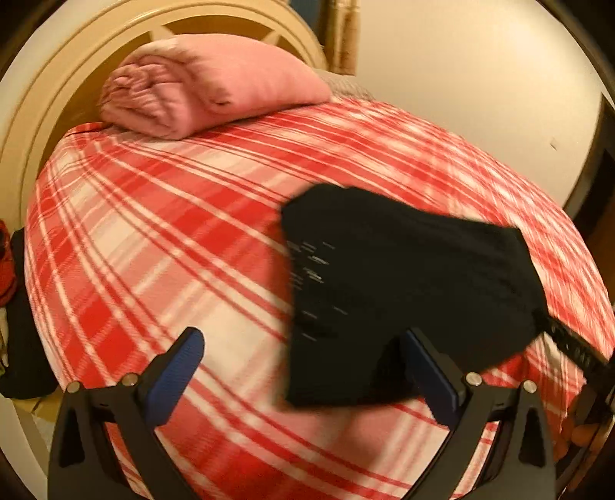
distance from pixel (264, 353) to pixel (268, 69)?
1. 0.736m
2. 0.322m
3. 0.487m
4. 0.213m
3.
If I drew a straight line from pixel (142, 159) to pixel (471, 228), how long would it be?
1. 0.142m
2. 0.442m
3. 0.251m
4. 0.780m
2.
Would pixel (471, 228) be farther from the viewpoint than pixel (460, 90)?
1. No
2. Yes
1.
